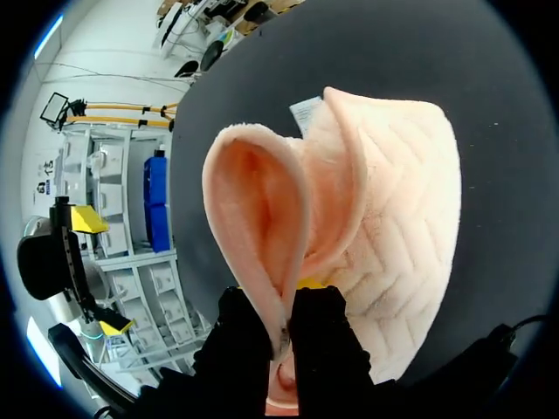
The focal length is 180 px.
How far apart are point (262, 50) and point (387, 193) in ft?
0.87

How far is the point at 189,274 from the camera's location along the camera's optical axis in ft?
1.55

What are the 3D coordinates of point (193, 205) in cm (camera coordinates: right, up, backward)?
(-20.2, 0.5, -37.7)

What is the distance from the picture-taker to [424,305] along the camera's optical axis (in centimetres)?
10.7

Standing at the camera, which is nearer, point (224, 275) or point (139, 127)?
point (224, 275)

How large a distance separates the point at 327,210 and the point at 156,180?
168.8 cm

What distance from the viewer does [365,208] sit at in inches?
5.26

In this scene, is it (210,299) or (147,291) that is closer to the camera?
(210,299)

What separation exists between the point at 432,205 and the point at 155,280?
2.09m

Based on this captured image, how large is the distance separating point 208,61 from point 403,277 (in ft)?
4.94

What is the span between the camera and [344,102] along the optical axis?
0.14 metres

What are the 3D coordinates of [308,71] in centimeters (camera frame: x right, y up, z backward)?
(2.7, 15.0, -16.1)

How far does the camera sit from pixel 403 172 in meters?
0.12

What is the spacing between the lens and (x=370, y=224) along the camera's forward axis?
0.13 meters

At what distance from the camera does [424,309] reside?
106 mm

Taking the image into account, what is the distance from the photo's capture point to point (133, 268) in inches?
47.40

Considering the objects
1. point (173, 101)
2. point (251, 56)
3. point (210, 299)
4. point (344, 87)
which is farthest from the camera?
point (173, 101)
